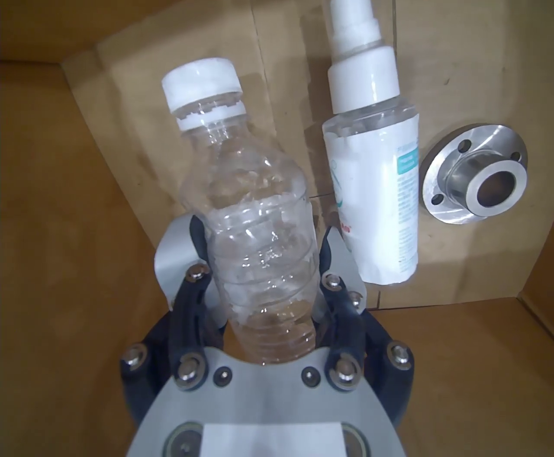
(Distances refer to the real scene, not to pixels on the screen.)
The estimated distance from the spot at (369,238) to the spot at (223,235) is 9.3cm.
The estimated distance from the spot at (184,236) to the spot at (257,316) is 5.5cm.
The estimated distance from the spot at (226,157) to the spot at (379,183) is 8.5cm.
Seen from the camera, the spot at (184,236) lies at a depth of 9.8cm.
